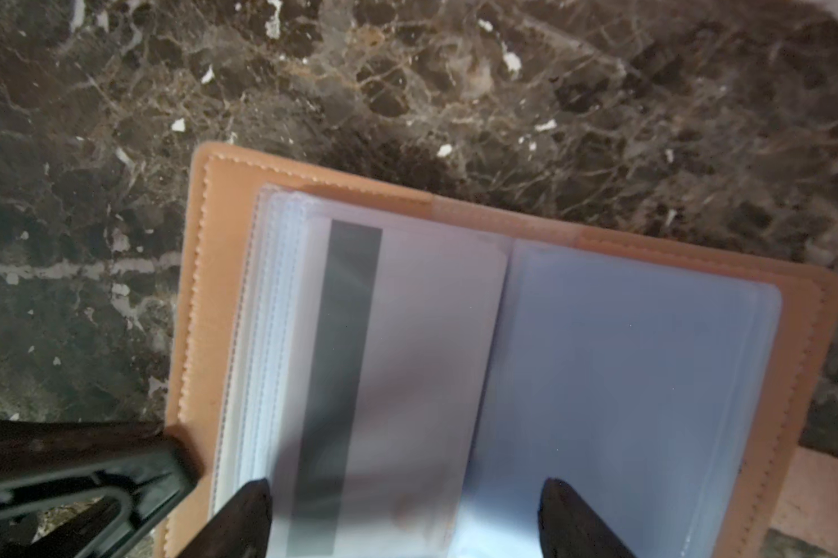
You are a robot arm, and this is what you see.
Which would be the incorrect pick if the instruction was 'take the one on the right in this view', the facing bluish sleeve at (625, 374) or the credit card at (409, 356)?
the credit card
Asked which side of the facing bluish sleeve at (625, 374) the credit card at (409, 356) is on, which answer would be the truth, right or left?
left
